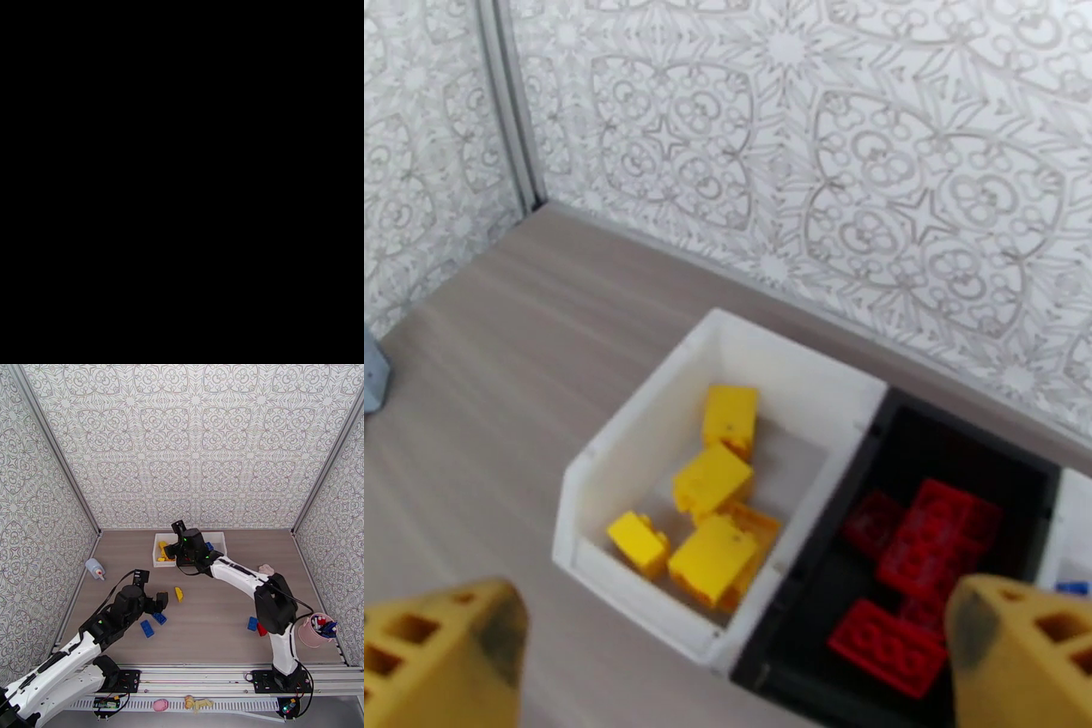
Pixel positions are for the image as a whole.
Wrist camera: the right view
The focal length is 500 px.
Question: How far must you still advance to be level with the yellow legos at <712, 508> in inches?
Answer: 6.1 inches

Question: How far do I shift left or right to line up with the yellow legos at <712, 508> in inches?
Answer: 0.8 inches left

